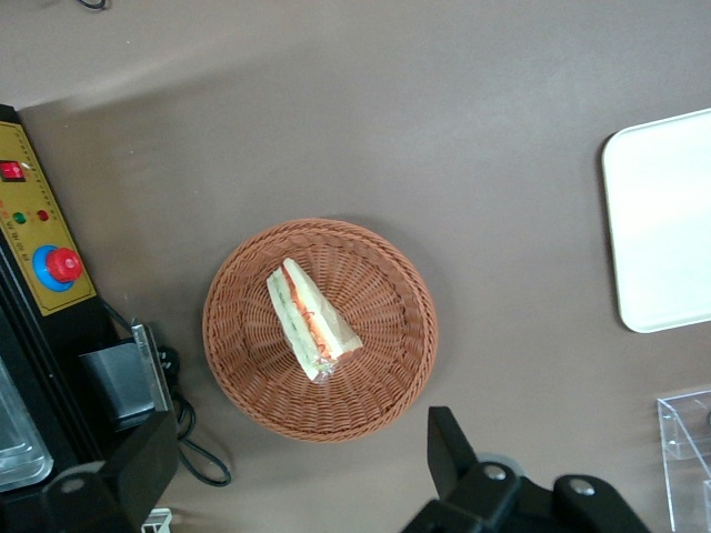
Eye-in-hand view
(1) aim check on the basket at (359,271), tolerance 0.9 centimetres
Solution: Nope
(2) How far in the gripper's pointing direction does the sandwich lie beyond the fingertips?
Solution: Approximately 30.5 centimetres.
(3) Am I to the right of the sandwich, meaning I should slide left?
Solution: Yep
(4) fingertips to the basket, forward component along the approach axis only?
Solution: Close to 40.1 centimetres.
